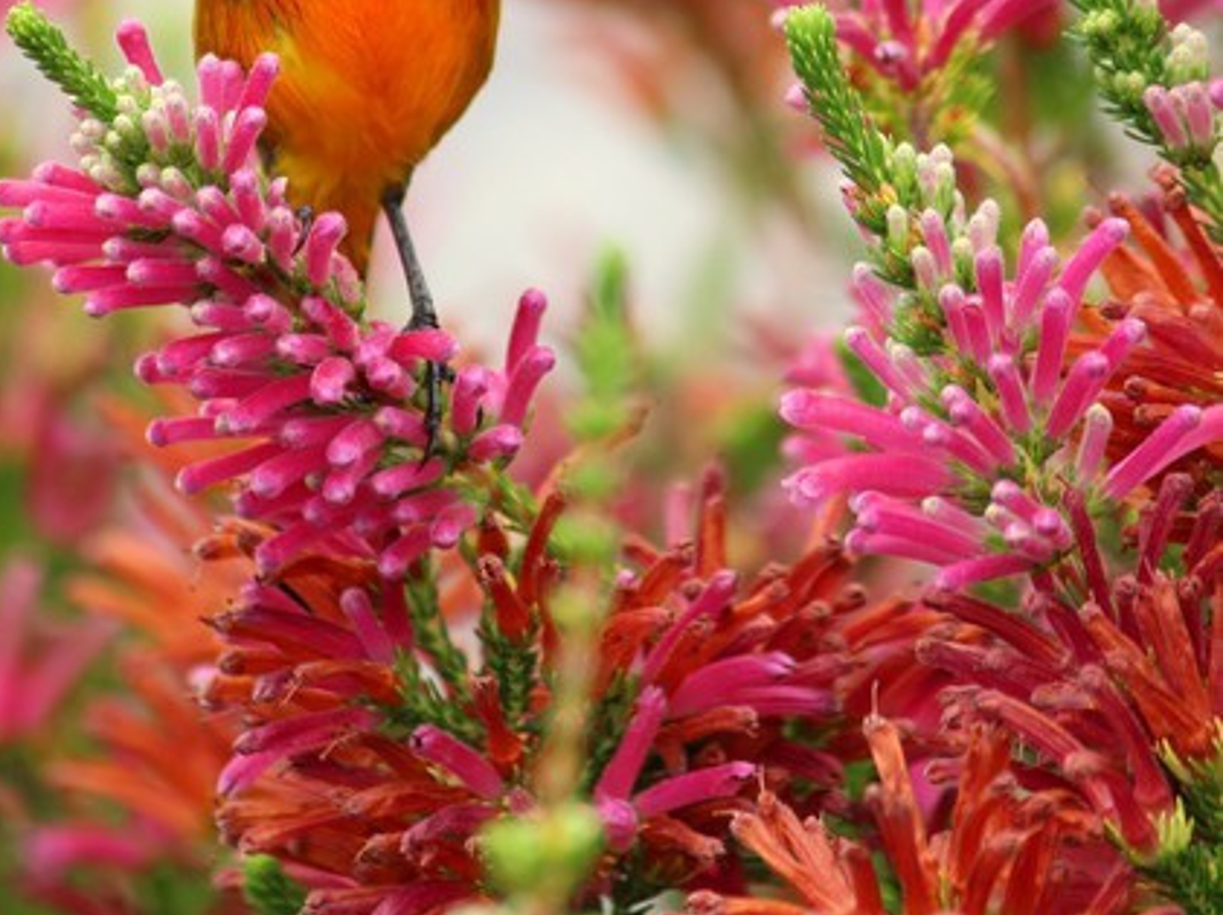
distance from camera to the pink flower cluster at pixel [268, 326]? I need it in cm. 51.4 centimetres.
